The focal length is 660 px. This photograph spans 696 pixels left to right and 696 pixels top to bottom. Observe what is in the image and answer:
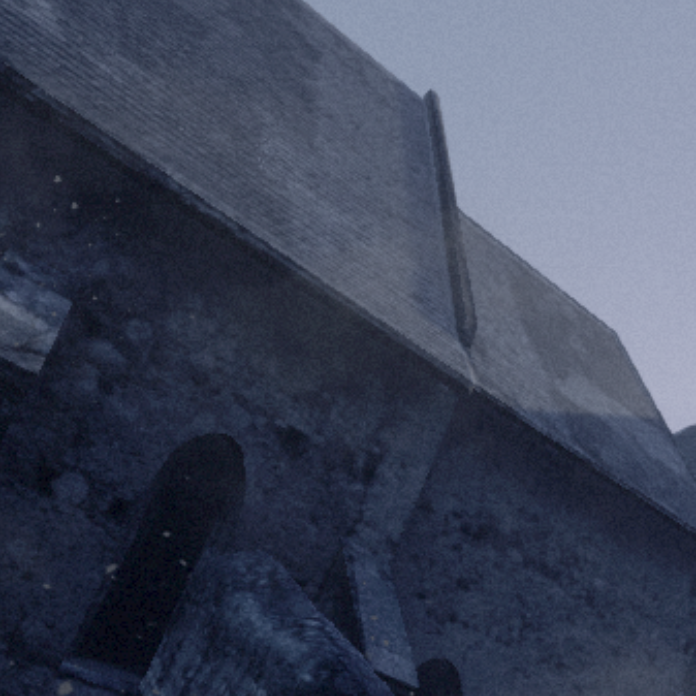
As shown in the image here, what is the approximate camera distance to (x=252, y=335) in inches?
269

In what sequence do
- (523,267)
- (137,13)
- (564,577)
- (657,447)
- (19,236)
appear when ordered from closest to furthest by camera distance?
1. (19,236)
2. (137,13)
3. (564,577)
4. (657,447)
5. (523,267)

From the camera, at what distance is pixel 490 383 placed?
877cm

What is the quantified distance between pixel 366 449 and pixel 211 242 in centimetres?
277

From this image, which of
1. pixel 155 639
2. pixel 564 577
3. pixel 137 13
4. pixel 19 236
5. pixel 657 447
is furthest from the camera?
pixel 657 447

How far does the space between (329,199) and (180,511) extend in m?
4.21

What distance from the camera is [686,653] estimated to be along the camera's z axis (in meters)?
10.3

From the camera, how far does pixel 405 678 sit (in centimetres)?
591

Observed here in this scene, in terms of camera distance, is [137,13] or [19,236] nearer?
[19,236]

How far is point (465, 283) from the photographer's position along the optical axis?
918 centimetres

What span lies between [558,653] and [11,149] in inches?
352

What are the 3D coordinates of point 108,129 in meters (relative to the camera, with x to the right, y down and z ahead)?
(-2.16, -1.93, 6.00)

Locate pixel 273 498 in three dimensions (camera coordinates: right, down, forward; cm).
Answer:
(-79, 159, 675)

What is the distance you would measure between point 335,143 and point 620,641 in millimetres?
8095

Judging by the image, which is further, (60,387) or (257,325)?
(257,325)

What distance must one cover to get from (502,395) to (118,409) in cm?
482

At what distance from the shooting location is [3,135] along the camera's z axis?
5832mm

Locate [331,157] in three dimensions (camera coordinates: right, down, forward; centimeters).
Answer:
(-28, -245, 925)

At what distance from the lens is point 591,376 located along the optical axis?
39.4 ft

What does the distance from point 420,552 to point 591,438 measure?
3374 mm

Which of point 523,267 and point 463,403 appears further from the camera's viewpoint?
point 523,267

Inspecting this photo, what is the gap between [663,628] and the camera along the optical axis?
33.0 feet

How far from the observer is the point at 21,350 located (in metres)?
4.78
